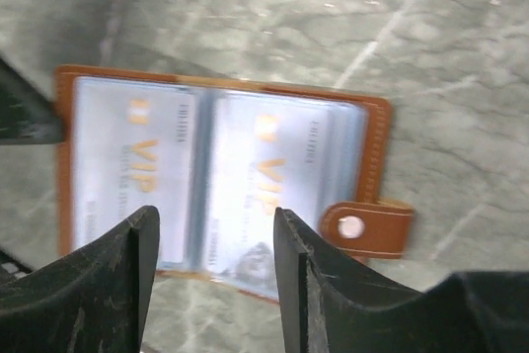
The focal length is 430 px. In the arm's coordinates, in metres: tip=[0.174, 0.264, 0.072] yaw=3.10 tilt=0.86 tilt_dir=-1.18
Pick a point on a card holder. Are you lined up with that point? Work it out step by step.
Card holder: at (243, 147)
Spot straight below the gripper: (269, 195)
Offset right in the image ≈ -0.013 m
Offset up in the image ≈ 0.021 m
Image right, in the arm's axes = (cos(yaw), sin(yaw)) = (cos(3.10), sin(3.10)) = (-0.999, 0.042)
Image up, in the arm's axes = (-sin(yaw), cos(yaw)) = (-0.042, -0.999)
Move = offset right * image right + offset up * image up = -0.013 * (-0.999, 0.042) + 0.021 * (-0.042, -0.999) = (0.012, -0.022) m
Goal = tip + move = (0.174, 0.264) + (0.012, -0.022) = (0.186, 0.242) m
Distance to move = sqrt(0.012^2 + (-0.022)^2) = 0.025 m
Lined up (within 0.02 m)? 0.025 >= 0.02, so no
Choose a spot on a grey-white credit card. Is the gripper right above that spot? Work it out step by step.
Grey-white credit card: at (135, 121)
Spot straight below the gripper: (269, 195)
Offset right in the image ≈ -0.061 m
Offset up in the image ≈ 0.033 m
Image right, in the arm's axes = (cos(yaw), sin(yaw)) = (cos(3.10), sin(3.10)) = (-0.999, 0.042)
Image up, in the arm's axes = (-sin(yaw), cos(yaw)) = (-0.042, -0.999)
Move = offset right * image right + offset up * image up = -0.061 * (-0.999, 0.042) + 0.033 * (-0.042, -0.999) = (0.060, -0.036) m
Goal = tip + move = (0.174, 0.264) + (0.060, -0.036) = (0.234, 0.228) m
Distance to move = sqrt(0.060^2 + (-0.036)^2) = 0.070 m
Lined up (within 0.02 m)? 0.070 >= 0.02, so no
